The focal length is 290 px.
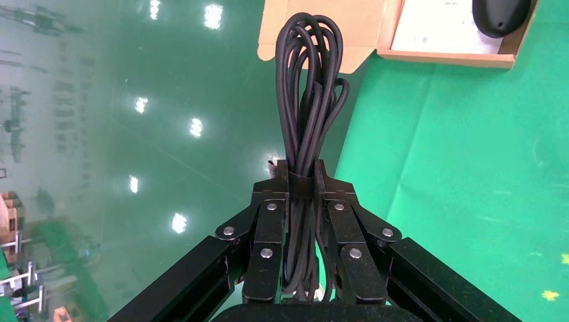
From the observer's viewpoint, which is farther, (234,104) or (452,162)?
(234,104)

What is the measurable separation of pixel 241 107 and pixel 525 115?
0.51m

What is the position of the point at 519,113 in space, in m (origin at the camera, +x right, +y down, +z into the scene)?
(0.312, -0.069, 0.386)

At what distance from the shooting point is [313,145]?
6.10 inches

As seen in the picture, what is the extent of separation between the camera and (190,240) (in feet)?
2.74

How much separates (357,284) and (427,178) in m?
0.43

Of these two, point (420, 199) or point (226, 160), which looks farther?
point (226, 160)

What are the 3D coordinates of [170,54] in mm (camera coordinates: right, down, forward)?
(-312, -302, 793)

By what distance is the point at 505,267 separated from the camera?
0.41 metres

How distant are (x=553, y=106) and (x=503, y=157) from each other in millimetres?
81

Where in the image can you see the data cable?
(305, 81)

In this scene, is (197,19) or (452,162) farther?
(197,19)

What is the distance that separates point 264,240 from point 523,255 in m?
0.46

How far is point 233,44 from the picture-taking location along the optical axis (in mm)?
662

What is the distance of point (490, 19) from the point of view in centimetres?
37.7

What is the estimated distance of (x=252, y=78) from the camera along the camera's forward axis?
2.100 ft

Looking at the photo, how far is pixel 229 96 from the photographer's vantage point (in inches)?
27.00

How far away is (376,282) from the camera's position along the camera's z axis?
0.269 ft
